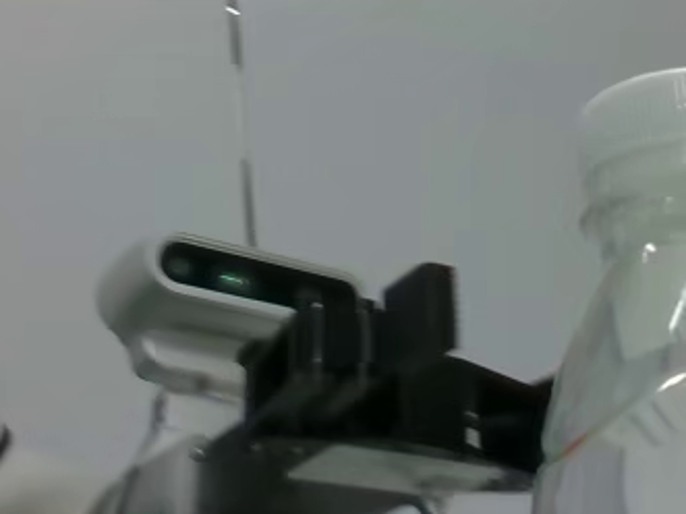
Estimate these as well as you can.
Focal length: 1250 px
At what distance from the camera does point (92,289) appear? In cm, please. A rough figure will do. Number only. -> 87
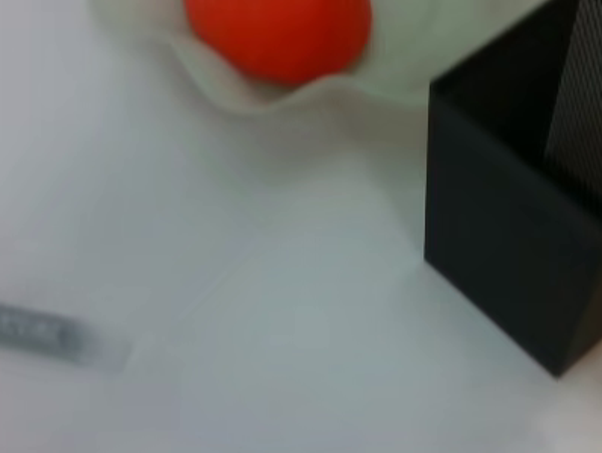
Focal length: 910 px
At what distance from the camera does point (62,267) appear? In cm, please. A rough figure will do. Number only. -> 38
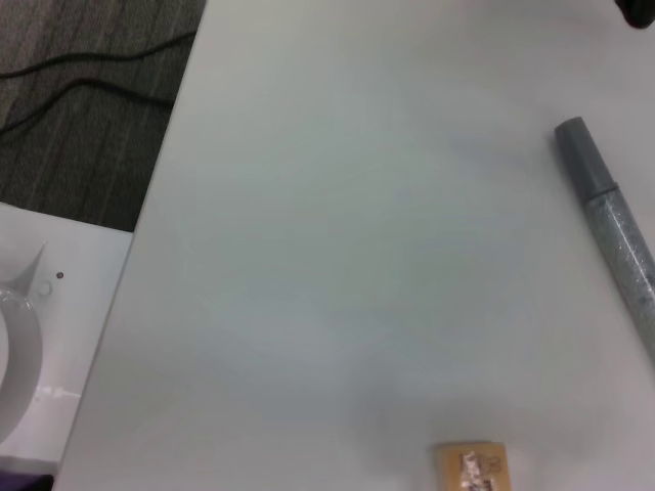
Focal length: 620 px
At what distance from the camera does the eraser at (471,465) appear? In cm, please. A rough figure will do. Number only. -> 21
